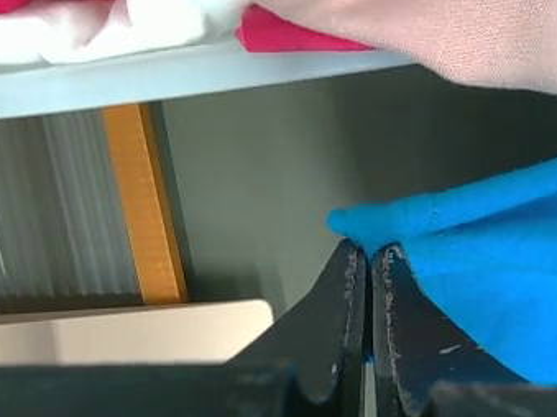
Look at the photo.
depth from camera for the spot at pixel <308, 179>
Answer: Approx. 304 millimetres.
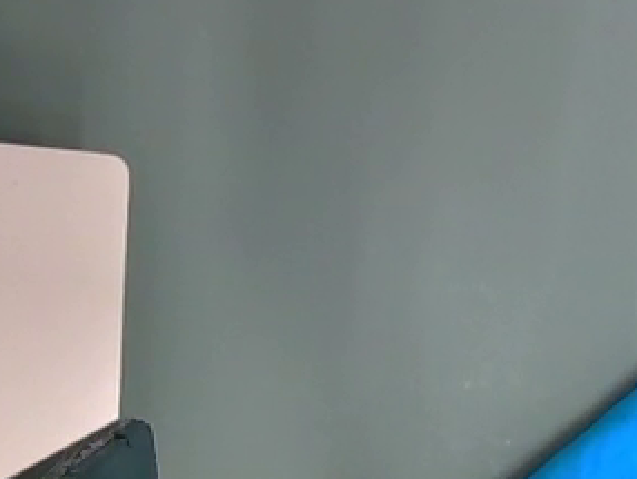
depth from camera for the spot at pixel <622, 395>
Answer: Approx. 325 millimetres.
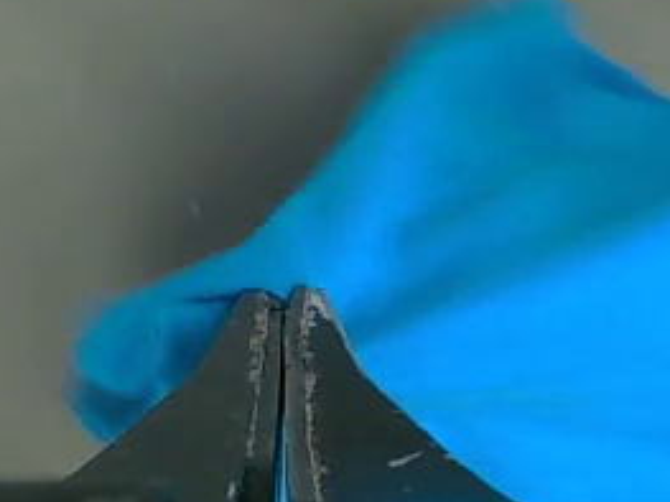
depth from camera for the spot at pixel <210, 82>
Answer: Approx. 383 millimetres.
